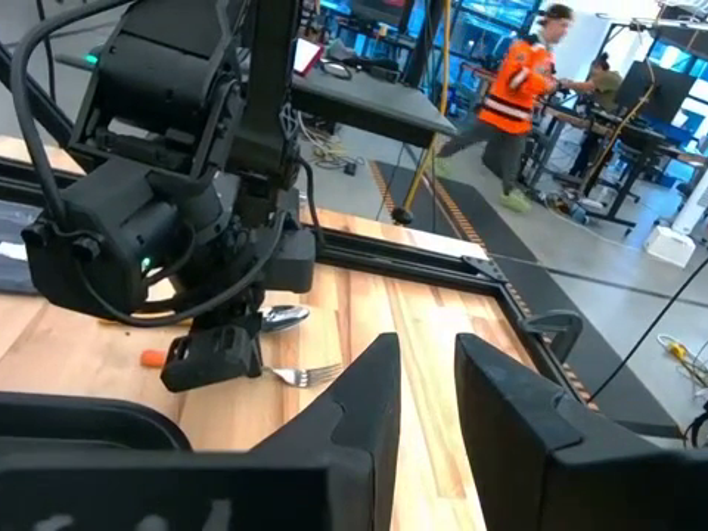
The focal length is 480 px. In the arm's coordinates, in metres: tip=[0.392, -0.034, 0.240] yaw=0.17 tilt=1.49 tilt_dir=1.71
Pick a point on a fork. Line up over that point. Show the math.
Fork: at (304, 378)
Where the gripper would land: below the picture
Offset right in the picture: about -0.015 m
Offset up in the picture: about 0.279 m
Picture right, in the arm's axes = (cos(yaw), sin(yaw)) = (cos(0.17), sin(0.17)) = (0.986, 0.169)
Picture up, in the arm's axes = (-sin(yaw), cos(yaw)) = (-0.169, 0.986)
Move = offset right * picture right + offset up * picture up = -0.015 * (0.986, 0.169) + 0.279 * (-0.169, 0.986) = (-0.062, 0.273) m
New position = tip + move = (0.392, -0.034) + (-0.062, 0.273) = (0.330, 0.239) m
Length of the move = sqrt((-0.062)^2 + 0.273^2) = 0.280 m
Already lined up (within 0.02 m)? 0.280 >= 0.02, so no
